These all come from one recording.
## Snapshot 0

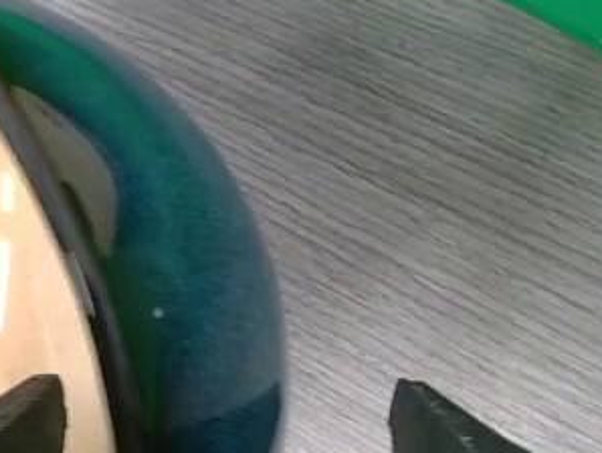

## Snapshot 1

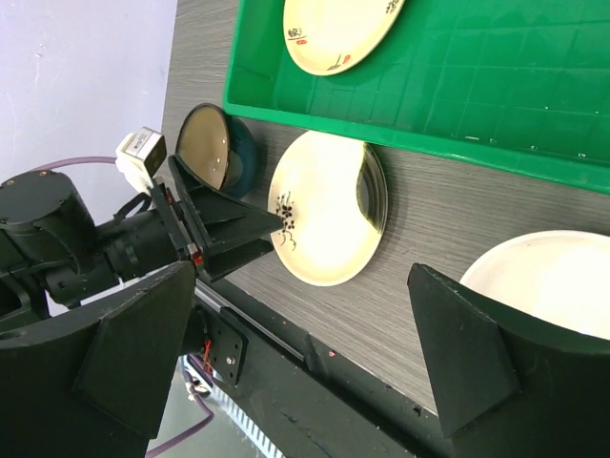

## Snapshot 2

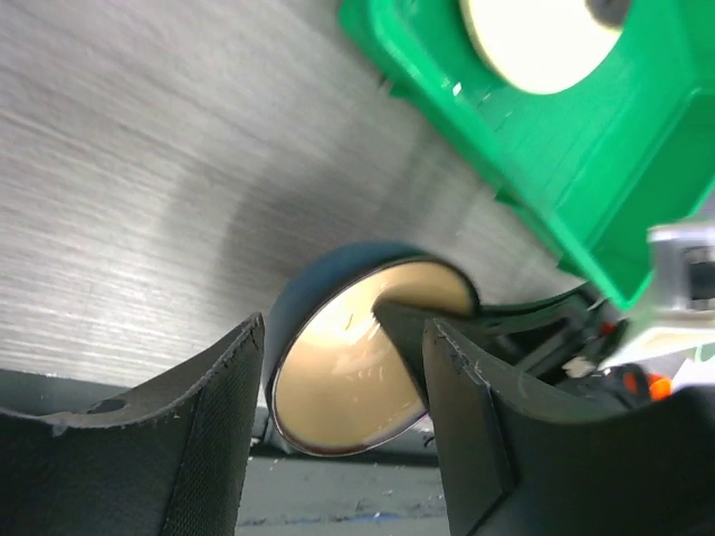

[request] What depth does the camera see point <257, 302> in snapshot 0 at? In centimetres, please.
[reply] 10.5 cm.
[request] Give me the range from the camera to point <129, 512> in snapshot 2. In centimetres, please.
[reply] 6.1 cm.
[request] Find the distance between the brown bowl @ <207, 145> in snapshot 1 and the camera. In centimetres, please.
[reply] 40.6 cm.
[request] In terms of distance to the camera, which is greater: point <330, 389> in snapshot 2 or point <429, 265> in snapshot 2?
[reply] Point <330, 389> in snapshot 2.
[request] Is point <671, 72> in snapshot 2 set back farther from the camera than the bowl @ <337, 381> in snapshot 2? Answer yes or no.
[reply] Yes.
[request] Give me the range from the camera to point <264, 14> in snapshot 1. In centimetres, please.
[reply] 38.5 cm.
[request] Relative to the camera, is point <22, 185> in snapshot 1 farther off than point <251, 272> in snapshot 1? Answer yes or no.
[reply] No.
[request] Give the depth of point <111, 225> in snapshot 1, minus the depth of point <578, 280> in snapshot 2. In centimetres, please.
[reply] -11.8 cm.
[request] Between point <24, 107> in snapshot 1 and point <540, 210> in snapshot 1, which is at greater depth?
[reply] Point <24, 107> in snapshot 1.
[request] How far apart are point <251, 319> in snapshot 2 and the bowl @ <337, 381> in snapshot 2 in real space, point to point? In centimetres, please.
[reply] 11.8 cm.
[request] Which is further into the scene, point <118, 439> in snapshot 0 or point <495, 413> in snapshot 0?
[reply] Point <495, 413> in snapshot 0.
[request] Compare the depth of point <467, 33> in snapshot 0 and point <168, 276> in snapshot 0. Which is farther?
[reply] Point <467, 33> in snapshot 0.
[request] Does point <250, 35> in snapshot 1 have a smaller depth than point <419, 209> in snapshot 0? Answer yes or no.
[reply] No.
